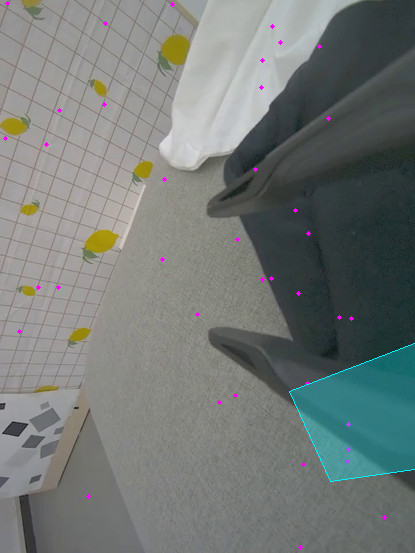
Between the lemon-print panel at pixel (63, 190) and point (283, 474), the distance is 84.8 cm.
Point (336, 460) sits 15.3 cm from the camera.
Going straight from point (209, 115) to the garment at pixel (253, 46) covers 7.0 cm.
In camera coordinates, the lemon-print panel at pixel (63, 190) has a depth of 78.9 cm.
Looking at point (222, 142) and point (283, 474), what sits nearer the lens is point (283, 474).
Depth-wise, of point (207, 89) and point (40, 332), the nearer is point (207, 89).
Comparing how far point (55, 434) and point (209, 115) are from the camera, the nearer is point (209, 115).
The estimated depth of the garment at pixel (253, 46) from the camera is 26.4 cm.
